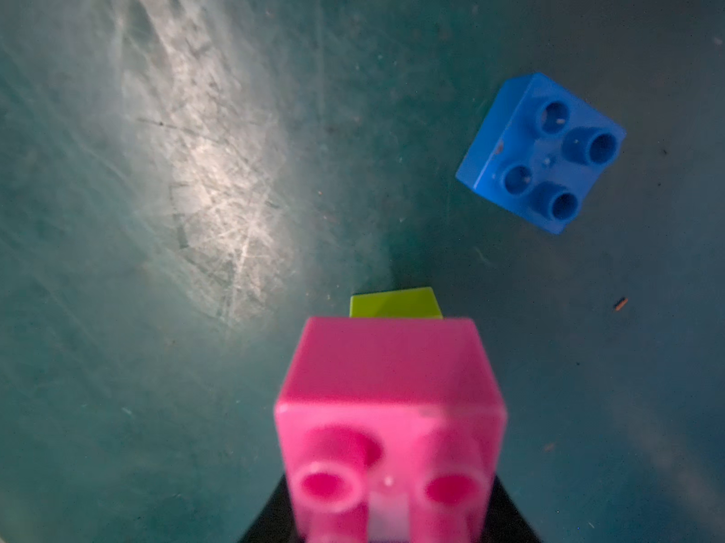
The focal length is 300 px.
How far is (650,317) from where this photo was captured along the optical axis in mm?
124

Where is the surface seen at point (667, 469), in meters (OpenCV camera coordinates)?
(0.171, 0.104, 0.163)

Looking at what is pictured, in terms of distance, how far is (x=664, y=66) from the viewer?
0.290 ft

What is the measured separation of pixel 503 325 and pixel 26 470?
226mm

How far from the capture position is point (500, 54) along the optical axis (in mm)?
88

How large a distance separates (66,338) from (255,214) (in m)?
0.091

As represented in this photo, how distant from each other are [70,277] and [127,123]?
58 mm

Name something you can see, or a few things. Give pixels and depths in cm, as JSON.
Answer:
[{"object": "blue brick", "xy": [542, 149], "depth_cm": 8.0}, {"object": "green brick", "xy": [395, 302], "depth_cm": 11.2}, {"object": "mat", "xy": [135, 329], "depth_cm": 12.4}]

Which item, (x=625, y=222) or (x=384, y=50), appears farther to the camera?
(x=625, y=222)

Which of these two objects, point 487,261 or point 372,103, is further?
point 487,261

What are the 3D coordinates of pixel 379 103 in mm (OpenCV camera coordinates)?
(6, -49, 93)

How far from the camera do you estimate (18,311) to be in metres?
0.120

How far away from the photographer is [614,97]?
0.092 meters

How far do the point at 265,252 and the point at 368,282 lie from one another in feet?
0.128

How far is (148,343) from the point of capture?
12.6 cm

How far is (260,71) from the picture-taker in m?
0.090

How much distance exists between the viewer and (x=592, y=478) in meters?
0.165
